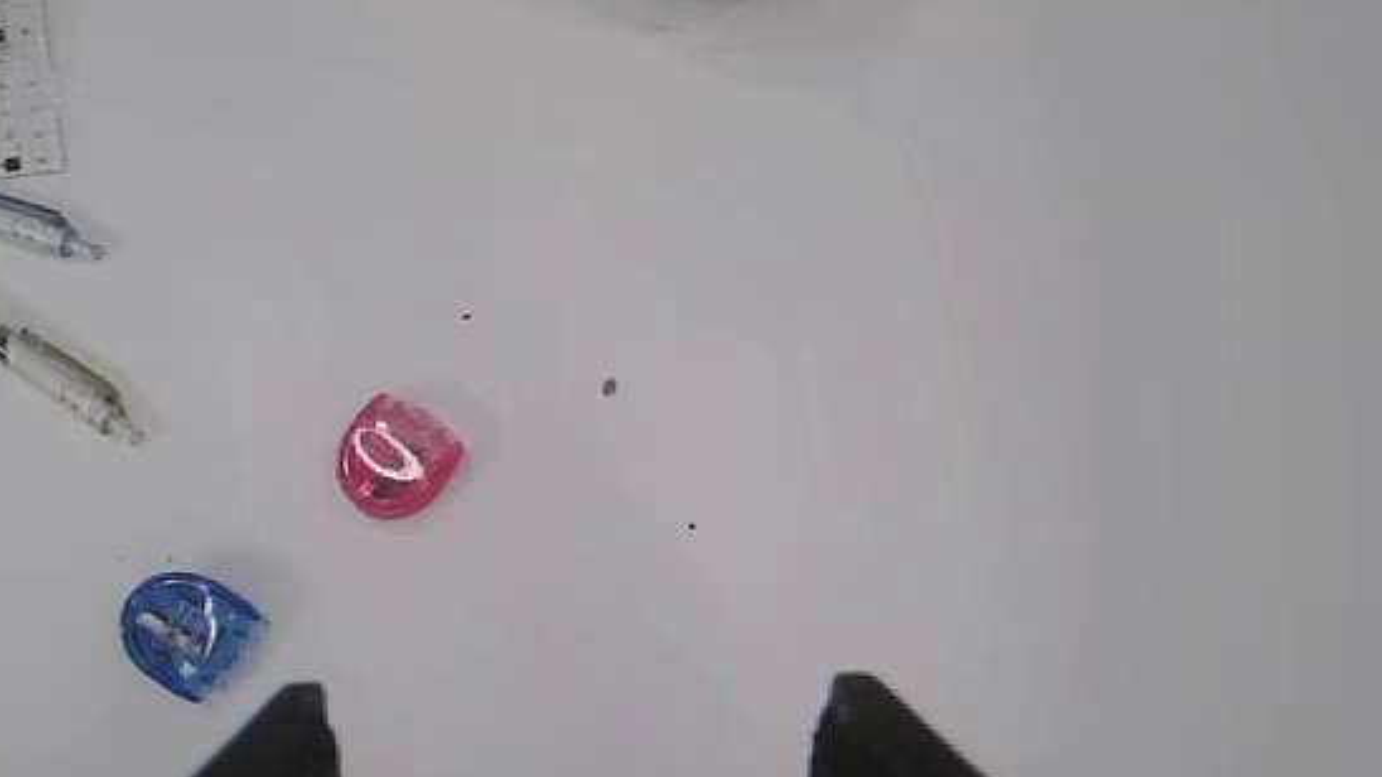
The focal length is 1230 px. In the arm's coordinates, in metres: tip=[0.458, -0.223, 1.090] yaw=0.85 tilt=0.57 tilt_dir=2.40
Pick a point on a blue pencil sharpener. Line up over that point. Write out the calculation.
Blue pencil sharpener: pixel (190, 629)
Spot straight below the gripper: (540, 652)
Error right in the image ≈ -0.115 m
Error up in the image ≈ 0.010 m
Image right, in the arm's axes = (cos(yaw), sin(yaw)) = (cos(0.85), sin(0.85)) = (0.660, 0.751)
Image up, in the arm's axes = (-sin(yaw), cos(yaw)) = (-0.751, 0.660)
Move = error right * image right + error up * image up = -0.115 * (0.660, 0.751) + 0.010 * (-0.751, 0.660) = (-0.083, -0.080) m
New position = tip + move = (0.458, -0.223) + (-0.083, -0.080) = (0.375, -0.303) m
Length of the move = sqrt((-0.083)^2 + (-0.080)^2) = 0.115 m
Lined up to begin with (within 0.02 m)? 0.115 >= 0.02, so no
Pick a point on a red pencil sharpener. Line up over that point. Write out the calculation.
Red pencil sharpener: pixel (399, 450)
Spot straight below the gripper: (540, 652)
Error right in the image ≈ -0.047 m
Error up in the image ≈ 0.069 m
Image right, in the arm's axes = (cos(yaw), sin(yaw)) = (cos(0.85), sin(0.85)) = (0.660, 0.751)
Image up, in the arm's axes = (-sin(yaw), cos(yaw)) = (-0.751, 0.660)
Move = error right * image right + error up * image up = -0.047 * (0.660, 0.751) + 0.069 * (-0.751, 0.660) = (-0.083, 0.010) m
New position = tip + move = (0.458, -0.223) + (-0.083, 0.010) = (0.375, -0.213) m
Length of the move = sqrt((-0.083)^2 + 0.010^2) = 0.084 m
Lined up to begin with (within 0.02 m)? 0.084 >= 0.02, so no
